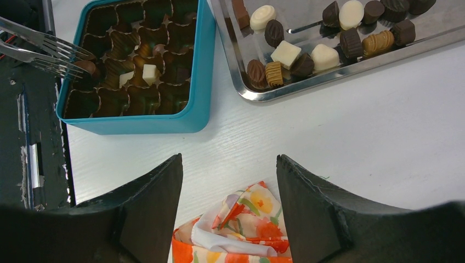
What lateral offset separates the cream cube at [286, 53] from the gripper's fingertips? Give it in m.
Close to 0.068 metres right.
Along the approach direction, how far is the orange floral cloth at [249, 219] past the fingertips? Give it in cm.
It's 0.5 centimetres.
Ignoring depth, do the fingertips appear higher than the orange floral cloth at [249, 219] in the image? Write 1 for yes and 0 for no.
1.
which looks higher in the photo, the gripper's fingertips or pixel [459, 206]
In the photo, the gripper's fingertips appear higher than pixel [459, 206].
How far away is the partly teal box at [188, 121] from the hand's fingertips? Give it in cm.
The fingertips are 13.4 centimetres from the partly teal box at [188, 121].
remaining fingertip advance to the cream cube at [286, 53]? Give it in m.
About 0.174 metres.
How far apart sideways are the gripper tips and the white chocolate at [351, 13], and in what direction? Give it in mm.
Estimate: 146 millimetres right.
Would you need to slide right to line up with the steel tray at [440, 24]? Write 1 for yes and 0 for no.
1
